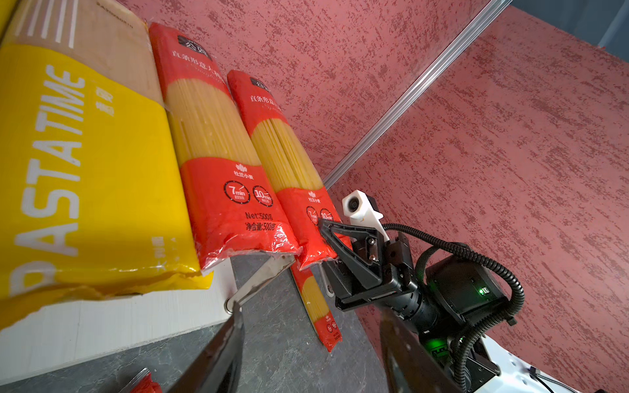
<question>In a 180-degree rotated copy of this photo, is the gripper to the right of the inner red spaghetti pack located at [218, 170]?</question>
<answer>no</answer>
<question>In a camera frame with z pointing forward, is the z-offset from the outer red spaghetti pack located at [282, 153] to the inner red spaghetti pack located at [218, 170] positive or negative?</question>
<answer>negative</answer>
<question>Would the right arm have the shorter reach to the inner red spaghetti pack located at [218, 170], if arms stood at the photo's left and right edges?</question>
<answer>no</answer>
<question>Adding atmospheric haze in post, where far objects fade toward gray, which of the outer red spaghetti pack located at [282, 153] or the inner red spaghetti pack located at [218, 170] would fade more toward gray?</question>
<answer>the outer red spaghetti pack</answer>
